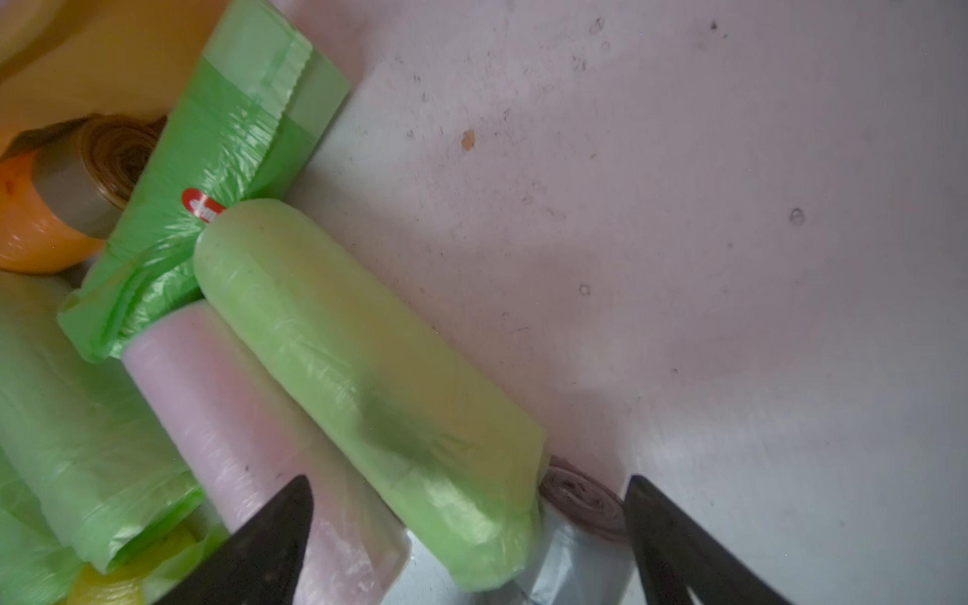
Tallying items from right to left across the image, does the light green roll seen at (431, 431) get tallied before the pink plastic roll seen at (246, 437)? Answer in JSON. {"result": "yes"}
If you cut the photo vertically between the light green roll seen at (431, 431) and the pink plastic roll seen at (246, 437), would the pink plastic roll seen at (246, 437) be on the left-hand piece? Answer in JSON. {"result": "yes"}
